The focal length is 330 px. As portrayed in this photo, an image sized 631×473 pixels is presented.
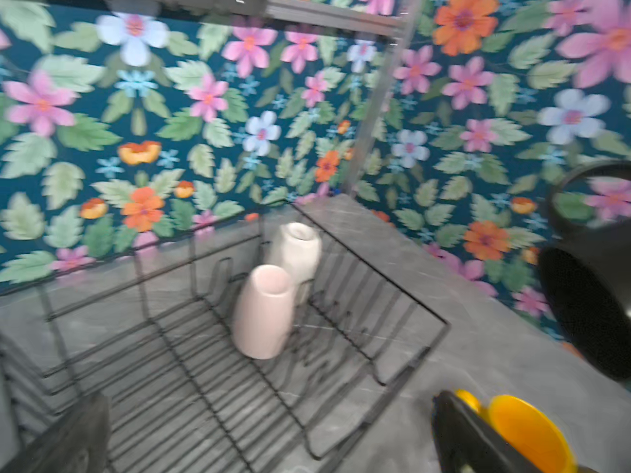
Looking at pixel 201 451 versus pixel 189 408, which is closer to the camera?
pixel 201 451

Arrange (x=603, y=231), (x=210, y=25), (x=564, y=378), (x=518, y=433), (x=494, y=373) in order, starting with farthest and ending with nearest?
(x=564, y=378) → (x=494, y=373) → (x=210, y=25) → (x=518, y=433) → (x=603, y=231)

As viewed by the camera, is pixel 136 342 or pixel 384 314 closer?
pixel 136 342

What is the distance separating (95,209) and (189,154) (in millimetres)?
175

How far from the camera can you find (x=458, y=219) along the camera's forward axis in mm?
822

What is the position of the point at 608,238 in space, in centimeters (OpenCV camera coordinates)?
(16.1, 0.0, 20.6)

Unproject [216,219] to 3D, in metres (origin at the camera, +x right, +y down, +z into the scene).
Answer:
(-0.220, -0.035, 0.684)

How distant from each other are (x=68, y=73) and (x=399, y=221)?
0.792m

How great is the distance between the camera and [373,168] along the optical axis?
93.2 cm

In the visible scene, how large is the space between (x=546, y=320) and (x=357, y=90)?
0.626 metres

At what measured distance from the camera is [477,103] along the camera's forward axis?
724 millimetres

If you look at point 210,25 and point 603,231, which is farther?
point 210,25

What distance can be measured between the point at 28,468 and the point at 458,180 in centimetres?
84.2

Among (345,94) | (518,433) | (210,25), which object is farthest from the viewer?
(345,94)

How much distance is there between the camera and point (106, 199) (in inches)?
19.02

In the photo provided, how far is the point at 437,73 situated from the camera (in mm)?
758

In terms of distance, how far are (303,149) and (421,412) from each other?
0.541 m

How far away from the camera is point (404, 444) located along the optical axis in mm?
449

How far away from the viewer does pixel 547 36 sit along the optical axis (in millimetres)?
627

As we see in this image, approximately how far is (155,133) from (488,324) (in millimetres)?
689

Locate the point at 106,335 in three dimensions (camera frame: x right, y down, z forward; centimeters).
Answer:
(-29.5, 13.0, 42.6)

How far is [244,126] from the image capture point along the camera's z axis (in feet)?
2.010

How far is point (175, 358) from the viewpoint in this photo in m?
0.434
